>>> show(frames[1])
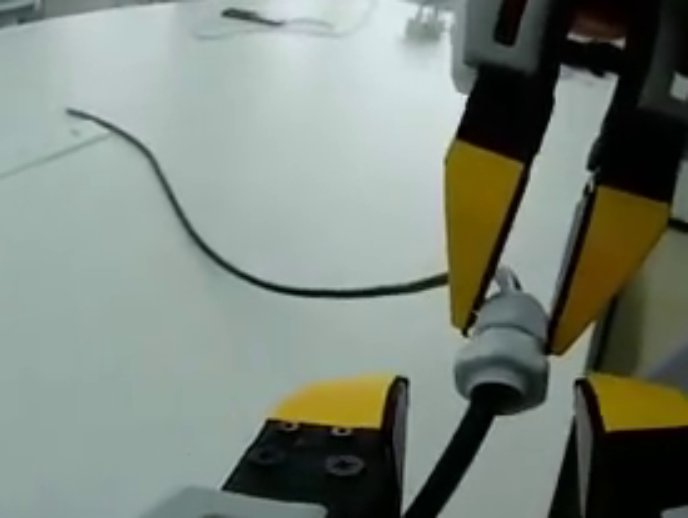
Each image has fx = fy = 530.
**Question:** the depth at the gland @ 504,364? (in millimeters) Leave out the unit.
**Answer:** 119

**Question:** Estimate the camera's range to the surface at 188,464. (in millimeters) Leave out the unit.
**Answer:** 293

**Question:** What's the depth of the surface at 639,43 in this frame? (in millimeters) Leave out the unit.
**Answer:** 125

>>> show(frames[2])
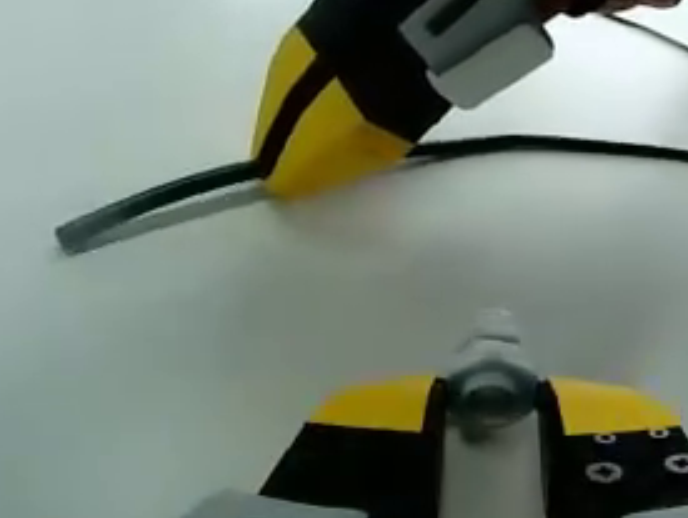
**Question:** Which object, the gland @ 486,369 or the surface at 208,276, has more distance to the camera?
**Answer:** surface at 208,276

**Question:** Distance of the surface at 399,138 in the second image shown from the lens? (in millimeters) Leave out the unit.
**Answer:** 153

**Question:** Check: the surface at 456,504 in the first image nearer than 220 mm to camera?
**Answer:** no

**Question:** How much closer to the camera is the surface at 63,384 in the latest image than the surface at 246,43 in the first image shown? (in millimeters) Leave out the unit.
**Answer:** 926

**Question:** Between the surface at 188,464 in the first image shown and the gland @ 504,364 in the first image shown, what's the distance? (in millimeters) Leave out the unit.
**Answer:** 240

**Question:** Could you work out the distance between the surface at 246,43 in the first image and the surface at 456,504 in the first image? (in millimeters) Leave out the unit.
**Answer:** 993

